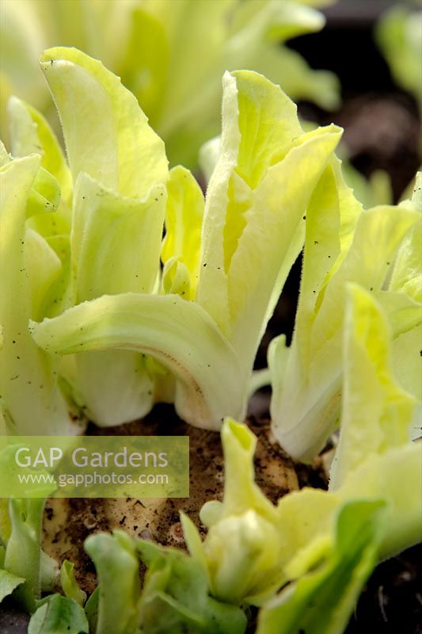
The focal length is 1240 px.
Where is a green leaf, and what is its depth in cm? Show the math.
Pixel: (256, 207)
Endpoints: (242, 361), (273, 85)
Size in the image = √((273 - 242)² + (361 - 85)²) = 278 px
Real size ≈ 5.0 cm
Distance from the camera = focal length · real size / size in the image = 1240 · 5.0 / 278 = 22.3 cm
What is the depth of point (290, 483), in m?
0.24
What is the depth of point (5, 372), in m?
0.23
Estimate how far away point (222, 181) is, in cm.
21.8
